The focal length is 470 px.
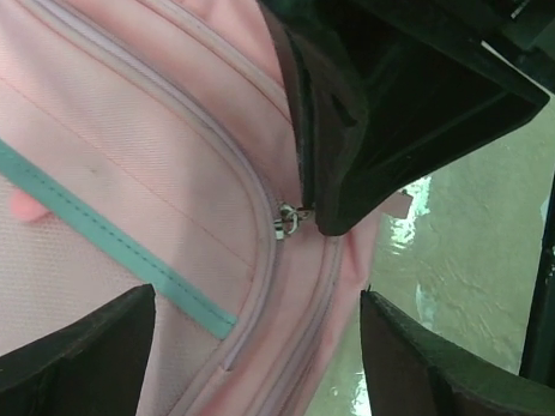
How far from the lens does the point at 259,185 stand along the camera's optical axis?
6.81 inches

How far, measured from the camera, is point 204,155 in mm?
177

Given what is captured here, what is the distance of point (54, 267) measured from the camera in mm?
188

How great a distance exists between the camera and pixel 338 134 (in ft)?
0.36

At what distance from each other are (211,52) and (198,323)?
4.40 inches

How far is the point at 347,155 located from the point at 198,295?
0.09 m

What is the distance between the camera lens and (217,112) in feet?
0.64

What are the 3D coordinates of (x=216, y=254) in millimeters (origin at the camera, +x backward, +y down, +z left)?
(-174, 17, 23)

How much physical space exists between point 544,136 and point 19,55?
0.26m

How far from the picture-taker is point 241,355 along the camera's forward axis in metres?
0.17

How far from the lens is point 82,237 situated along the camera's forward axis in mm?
185

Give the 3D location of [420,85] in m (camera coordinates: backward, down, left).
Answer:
(-0.121, -0.031, -0.037)

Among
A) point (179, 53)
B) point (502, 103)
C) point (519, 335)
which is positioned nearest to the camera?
point (502, 103)

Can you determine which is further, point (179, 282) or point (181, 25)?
point (181, 25)

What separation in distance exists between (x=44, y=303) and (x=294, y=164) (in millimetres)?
116

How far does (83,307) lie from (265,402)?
0.08 m

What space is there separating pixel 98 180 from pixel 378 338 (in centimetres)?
12.0

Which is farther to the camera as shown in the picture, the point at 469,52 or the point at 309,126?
the point at 309,126

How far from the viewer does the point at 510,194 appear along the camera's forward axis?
250 millimetres

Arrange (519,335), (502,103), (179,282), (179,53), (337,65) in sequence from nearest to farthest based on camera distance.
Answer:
(337,65), (502,103), (179,282), (179,53), (519,335)

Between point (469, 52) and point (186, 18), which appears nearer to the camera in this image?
point (469, 52)

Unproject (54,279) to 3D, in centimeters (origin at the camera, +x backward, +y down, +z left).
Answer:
(-18.8, 2.9, 9.0)

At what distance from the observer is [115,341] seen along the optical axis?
11.0 cm
